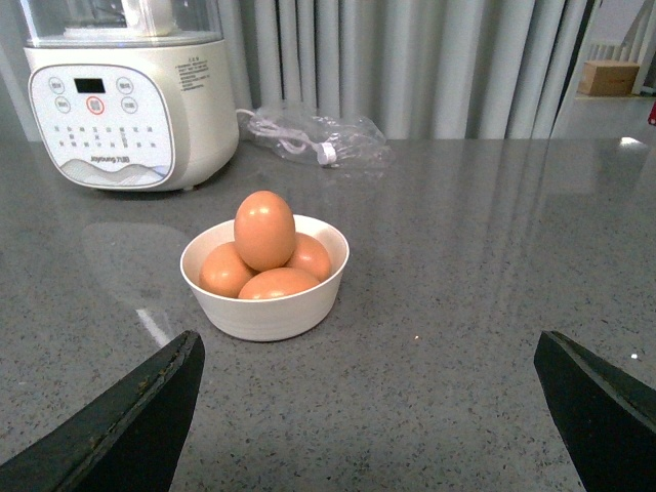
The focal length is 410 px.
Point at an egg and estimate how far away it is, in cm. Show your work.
Pixel: (264, 228)
Edge pixels: (262, 190), (266, 269)
Size in the image = sqrt((266 - 262)^2 + (269 - 190)^2) = 79 px
Real size ≈ 5.4 cm
Depth = focal length * real size / size in the image = 410 * 5.4 / 79 = 28.0 cm
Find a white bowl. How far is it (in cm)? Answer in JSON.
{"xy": [268, 320], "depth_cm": 25.3}
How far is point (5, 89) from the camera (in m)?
0.670
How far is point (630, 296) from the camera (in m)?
0.316
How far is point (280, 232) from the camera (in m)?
0.272
